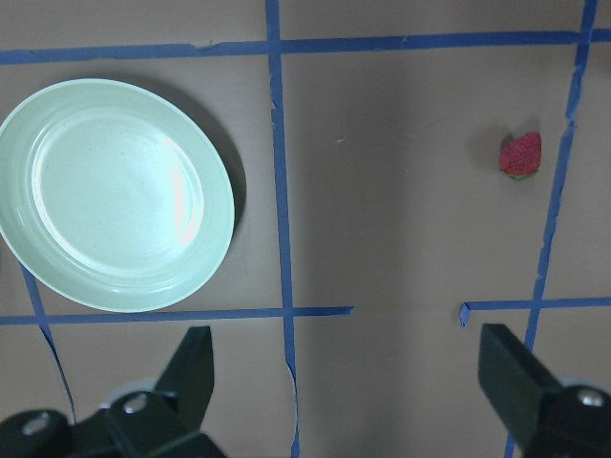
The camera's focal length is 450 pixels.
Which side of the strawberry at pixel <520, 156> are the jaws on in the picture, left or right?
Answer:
Left.
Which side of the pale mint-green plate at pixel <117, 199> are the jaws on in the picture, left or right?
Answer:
Right.
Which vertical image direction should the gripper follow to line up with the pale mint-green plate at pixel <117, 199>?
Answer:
Up.
